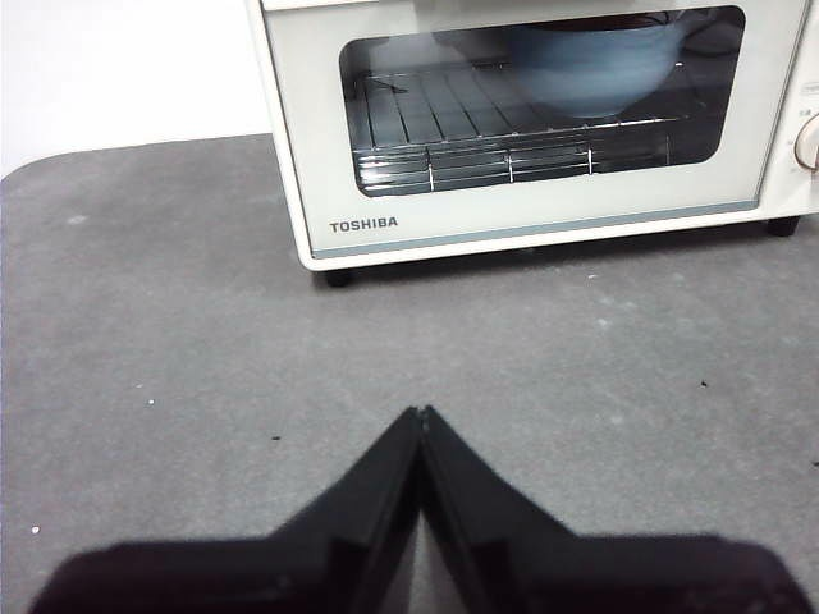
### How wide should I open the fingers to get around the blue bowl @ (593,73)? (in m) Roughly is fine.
0.04 m

